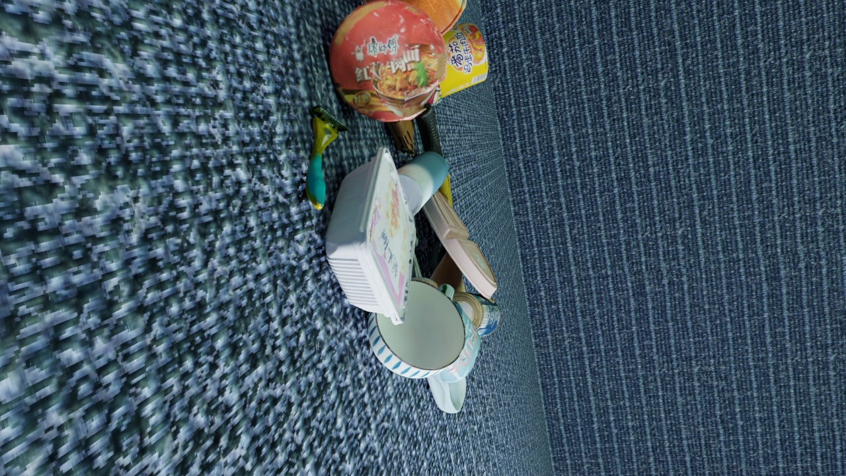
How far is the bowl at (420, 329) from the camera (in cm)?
72.0
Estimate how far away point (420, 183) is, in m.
0.874
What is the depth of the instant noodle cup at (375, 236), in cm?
67.7
